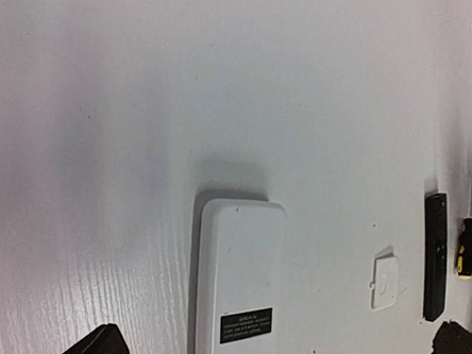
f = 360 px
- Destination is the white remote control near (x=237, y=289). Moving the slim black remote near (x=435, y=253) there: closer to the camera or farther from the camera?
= closer
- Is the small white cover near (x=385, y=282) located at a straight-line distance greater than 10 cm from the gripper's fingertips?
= Yes
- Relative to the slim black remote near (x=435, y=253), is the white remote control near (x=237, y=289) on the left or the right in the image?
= left
